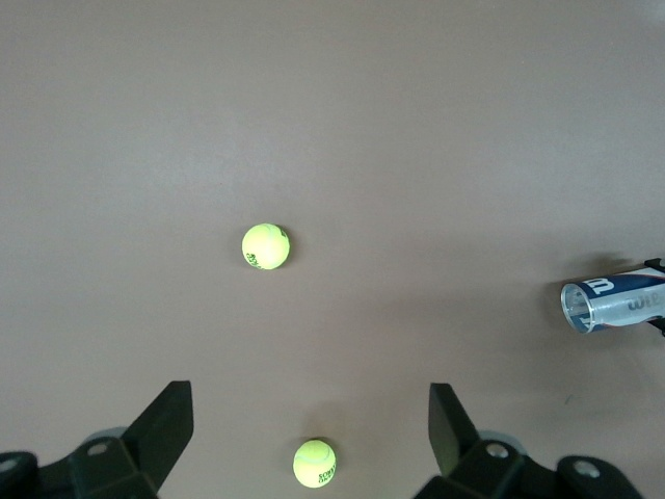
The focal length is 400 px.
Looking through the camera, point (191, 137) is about 606 mm away.
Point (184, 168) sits 612 mm from the camera.
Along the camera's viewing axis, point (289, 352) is 645 mm out.
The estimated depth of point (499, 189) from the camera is 608 mm.
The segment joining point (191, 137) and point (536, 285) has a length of 577 mm.
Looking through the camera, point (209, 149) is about 607 mm away.
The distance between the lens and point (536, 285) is 626 mm.
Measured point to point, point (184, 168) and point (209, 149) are 49 mm apart.
